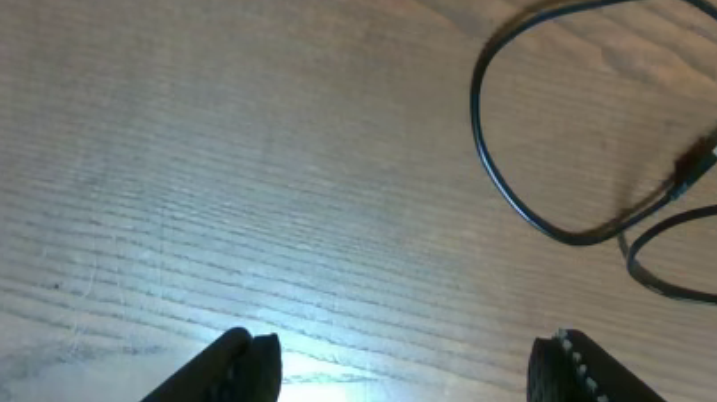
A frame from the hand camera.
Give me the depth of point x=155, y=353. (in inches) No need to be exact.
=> ~12 in
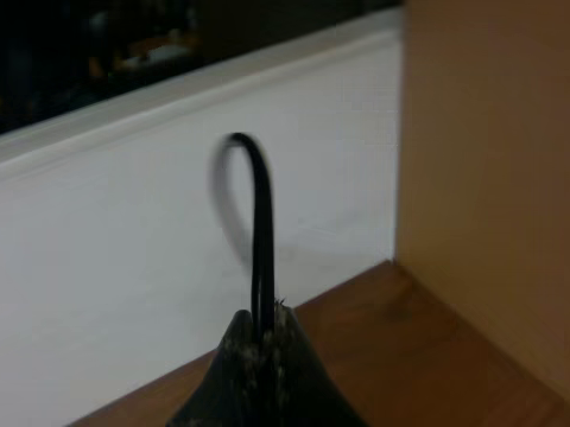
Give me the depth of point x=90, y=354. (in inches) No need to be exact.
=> ~18 in
